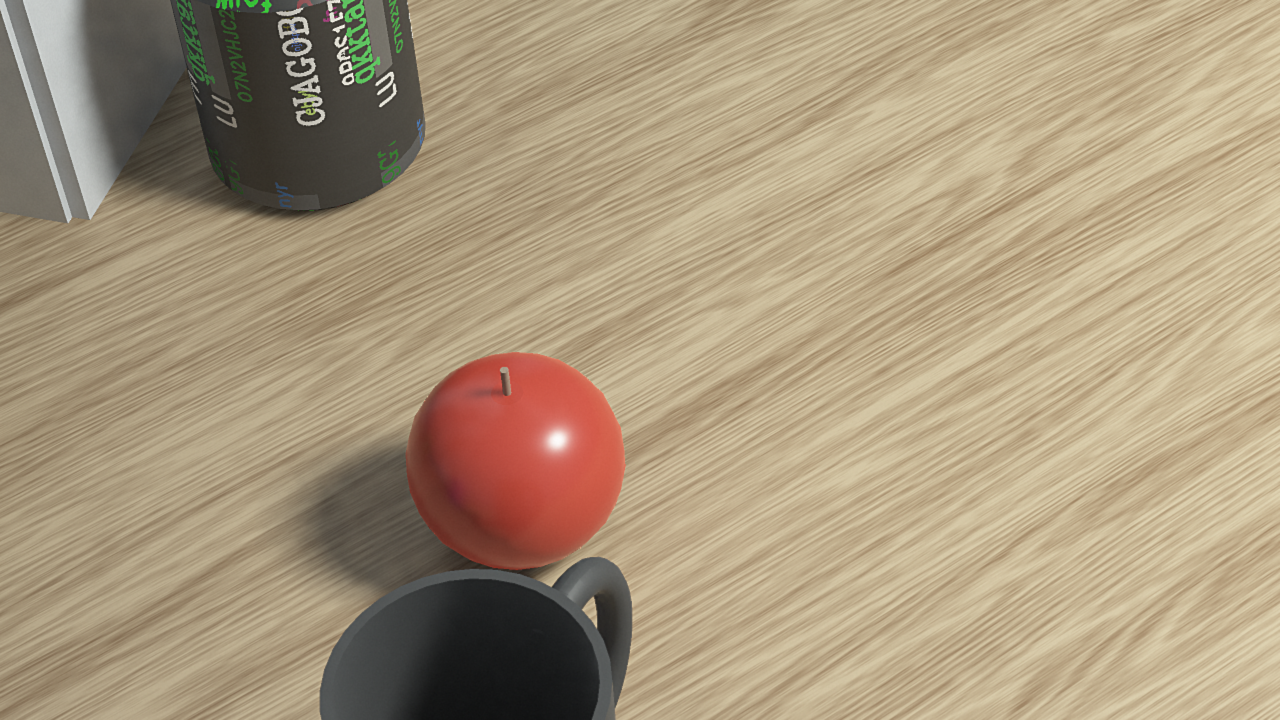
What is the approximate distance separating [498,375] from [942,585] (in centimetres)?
15.2

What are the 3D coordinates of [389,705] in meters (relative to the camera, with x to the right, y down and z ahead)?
(-0.066, 0.090, 0.587)

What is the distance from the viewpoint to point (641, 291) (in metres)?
0.785

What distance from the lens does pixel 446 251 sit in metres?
0.803

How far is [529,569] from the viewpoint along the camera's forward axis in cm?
70.4

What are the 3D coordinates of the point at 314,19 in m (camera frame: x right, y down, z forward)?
(-0.109, -0.114, 0.752)

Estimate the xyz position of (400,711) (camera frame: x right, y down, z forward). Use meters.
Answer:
(-0.063, 0.093, 0.593)

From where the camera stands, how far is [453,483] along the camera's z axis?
2.185 ft

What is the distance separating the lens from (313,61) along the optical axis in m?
0.764

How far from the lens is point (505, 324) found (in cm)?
77.7

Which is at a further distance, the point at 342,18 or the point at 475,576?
the point at 342,18

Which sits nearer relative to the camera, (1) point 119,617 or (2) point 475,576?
(2) point 475,576

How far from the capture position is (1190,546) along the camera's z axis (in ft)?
2.296

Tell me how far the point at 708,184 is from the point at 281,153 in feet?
0.507

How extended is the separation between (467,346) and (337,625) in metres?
0.122

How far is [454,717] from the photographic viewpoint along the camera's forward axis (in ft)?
1.997

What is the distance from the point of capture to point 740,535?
0.710 metres

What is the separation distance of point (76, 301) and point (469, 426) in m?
0.200

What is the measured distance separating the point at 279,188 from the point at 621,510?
0.612ft

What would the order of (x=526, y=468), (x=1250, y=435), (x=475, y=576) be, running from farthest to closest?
(x=1250, y=435), (x=526, y=468), (x=475, y=576)

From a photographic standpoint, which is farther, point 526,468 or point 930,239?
point 930,239

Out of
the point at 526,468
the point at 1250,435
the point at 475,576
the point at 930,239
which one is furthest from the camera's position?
the point at 930,239

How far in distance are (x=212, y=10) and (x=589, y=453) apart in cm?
21.0
